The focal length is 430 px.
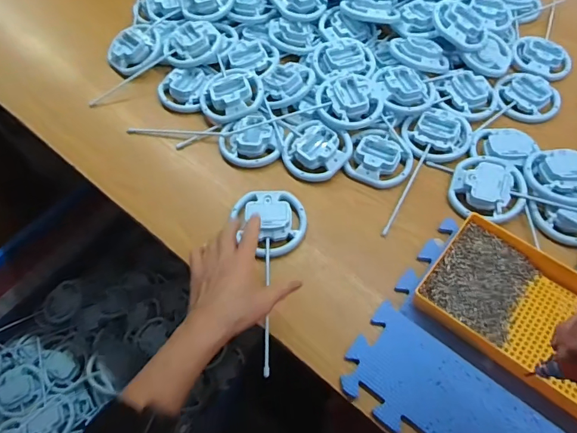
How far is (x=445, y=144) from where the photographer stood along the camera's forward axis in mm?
665

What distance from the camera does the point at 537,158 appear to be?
0.65m

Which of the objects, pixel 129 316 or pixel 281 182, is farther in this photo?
pixel 129 316

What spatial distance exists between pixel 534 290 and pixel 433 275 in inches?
5.19

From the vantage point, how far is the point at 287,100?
27.62 inches

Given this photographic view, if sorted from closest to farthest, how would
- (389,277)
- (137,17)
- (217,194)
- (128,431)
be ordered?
(128,431), (389,277), (217,194), (137,17)

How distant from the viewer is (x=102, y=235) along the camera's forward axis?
117.0cm

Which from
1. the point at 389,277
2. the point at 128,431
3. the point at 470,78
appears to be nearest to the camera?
the point at 128,431

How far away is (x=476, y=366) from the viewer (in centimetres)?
50.5

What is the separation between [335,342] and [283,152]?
294 millimetres

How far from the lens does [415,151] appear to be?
669 mm

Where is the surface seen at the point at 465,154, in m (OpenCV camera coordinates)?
(0.278, -0.097, 0.682)

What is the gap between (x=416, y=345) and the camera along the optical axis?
0.52 m

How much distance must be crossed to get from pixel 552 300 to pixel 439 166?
0.24 metres

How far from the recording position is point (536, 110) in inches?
28.21

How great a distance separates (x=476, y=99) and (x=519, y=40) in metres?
0.20

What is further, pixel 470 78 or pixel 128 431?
pixel 470 78

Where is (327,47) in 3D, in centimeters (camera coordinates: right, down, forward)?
(6.6, -28.7, 73.8)

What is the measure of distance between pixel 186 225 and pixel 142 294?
624mm

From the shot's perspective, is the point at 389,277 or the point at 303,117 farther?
the point at 303,117

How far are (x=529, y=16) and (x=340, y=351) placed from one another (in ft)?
2.59

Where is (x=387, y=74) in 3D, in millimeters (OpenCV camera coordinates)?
(161, -232, 711)

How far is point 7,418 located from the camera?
96.4 centimetres
